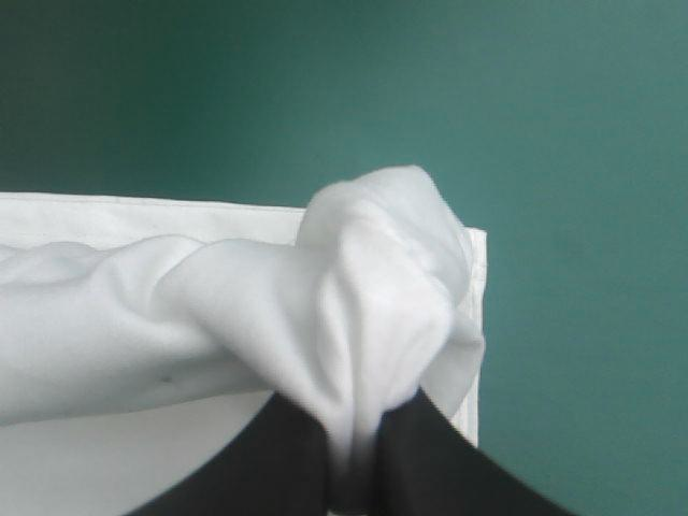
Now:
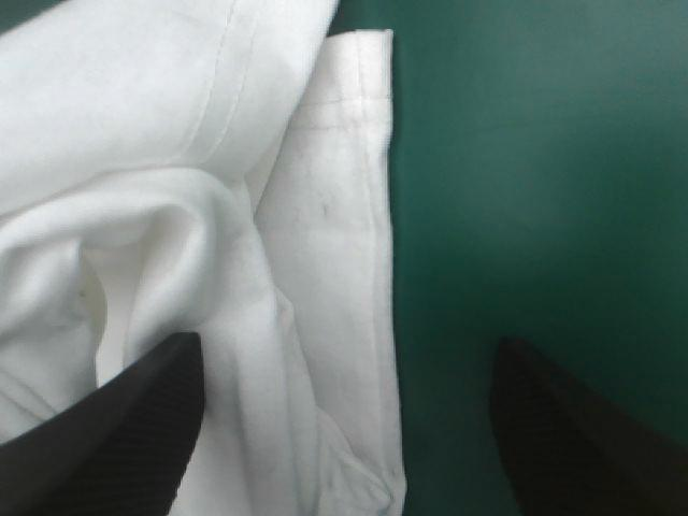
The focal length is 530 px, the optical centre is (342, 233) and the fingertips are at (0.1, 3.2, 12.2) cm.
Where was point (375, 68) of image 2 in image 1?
[482, 249]
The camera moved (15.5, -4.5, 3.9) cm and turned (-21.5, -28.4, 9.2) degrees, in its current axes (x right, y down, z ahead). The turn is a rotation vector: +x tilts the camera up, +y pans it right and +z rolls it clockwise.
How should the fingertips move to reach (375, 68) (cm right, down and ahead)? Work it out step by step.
Match in image 1: (482, 249)
Lens distortion: small
Without the rotation = (482, 249) rotated by (21.5, 28.4, -9.2) degrees = (854, -55)
Disparity in x = 854 - 375 = 479 px
Pixels from centre = 854 - 342 = 512 px
Depth = (focal length * move right - pixels from centre * move ahead) / disparity = (530 * 15.5 - 512 * 3.9) / 479 = (8215 - 1996.8) / 479 = 6218.2 / 479 = 13.0 cm
Right of the camera = (x - centre x) * depth / focal length = (375 - 342) * 13.0 / 530 = 0.8 cm
Down from the camera = (y - centre y) * depth / focal length = (68 - 233) * 13.0 / 530 = -4.0 cm
Offset = (right, down, depth) - fingertips = (0.8, -4.0, 13.0) - (0.1, 3.2, 12.2) = (0.7, -7.2, 0.8) cm
Is that point where the fingertips would close? no
